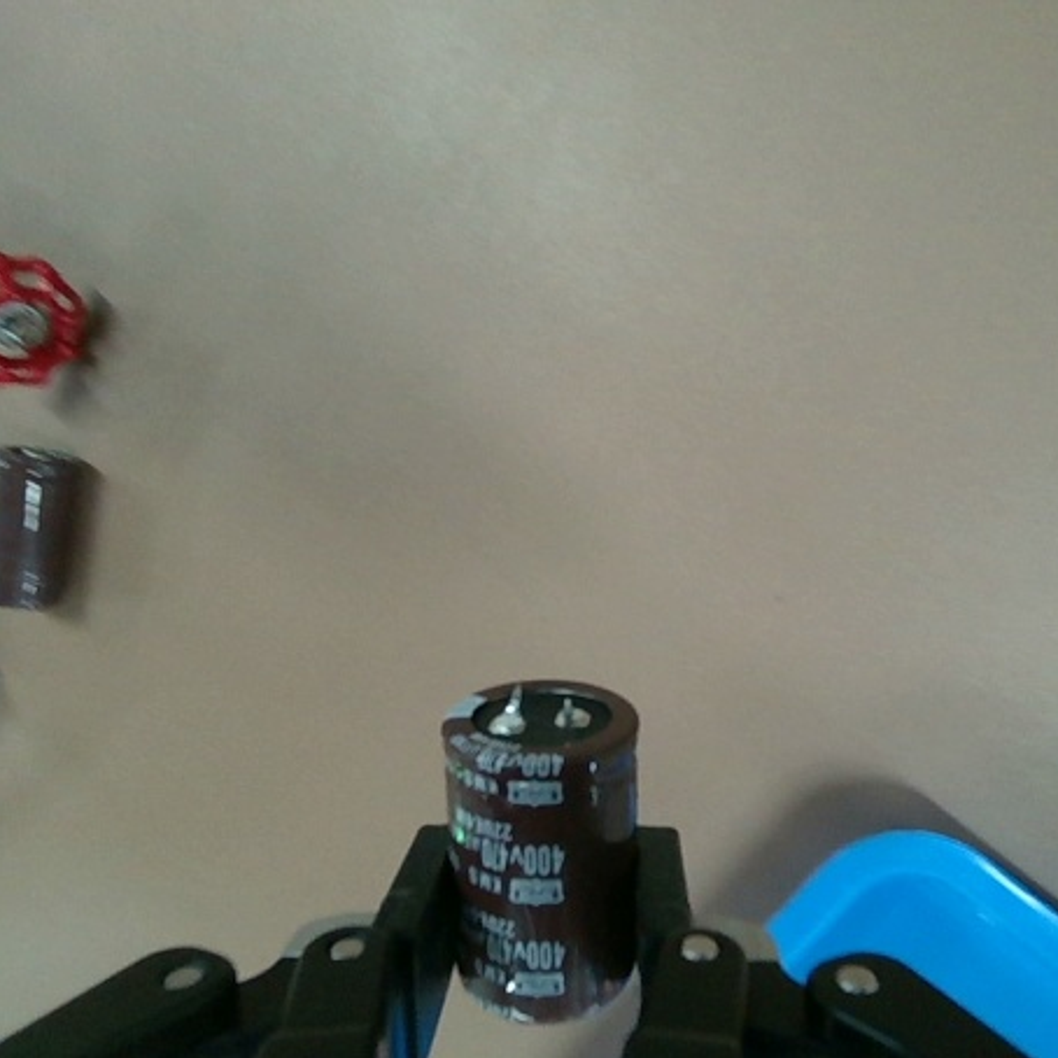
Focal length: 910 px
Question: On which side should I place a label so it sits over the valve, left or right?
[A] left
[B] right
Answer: [A] left

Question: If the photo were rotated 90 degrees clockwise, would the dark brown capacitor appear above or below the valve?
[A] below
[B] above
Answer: [A] below

